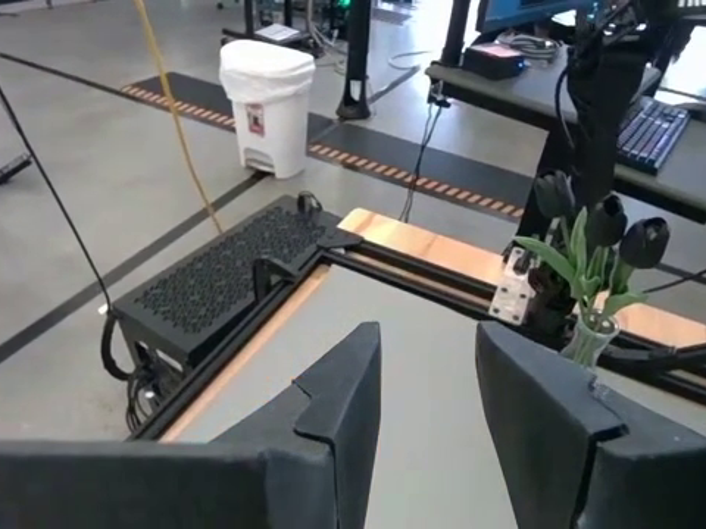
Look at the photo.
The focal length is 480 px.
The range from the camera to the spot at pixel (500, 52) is 114.2 cm.
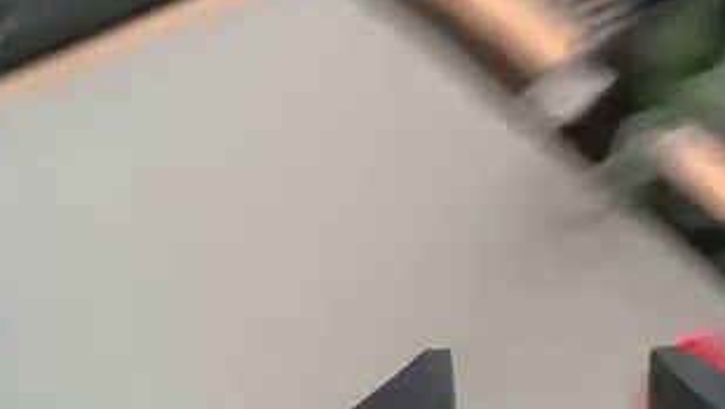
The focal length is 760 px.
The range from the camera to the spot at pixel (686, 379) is 8.5 cm.
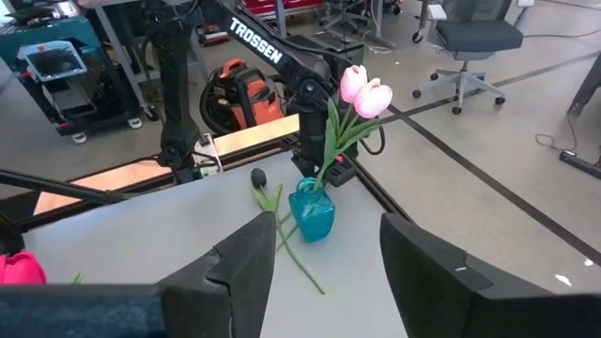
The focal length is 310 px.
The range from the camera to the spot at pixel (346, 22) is 408.6 cm.
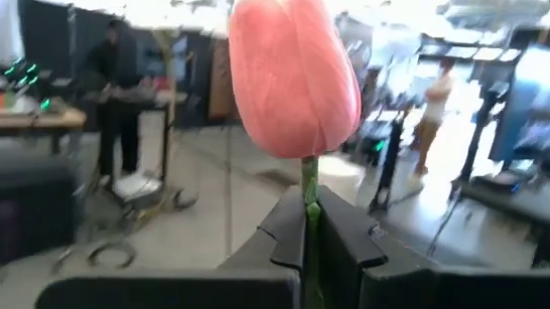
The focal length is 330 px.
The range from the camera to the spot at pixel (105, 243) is 227.4 cm.
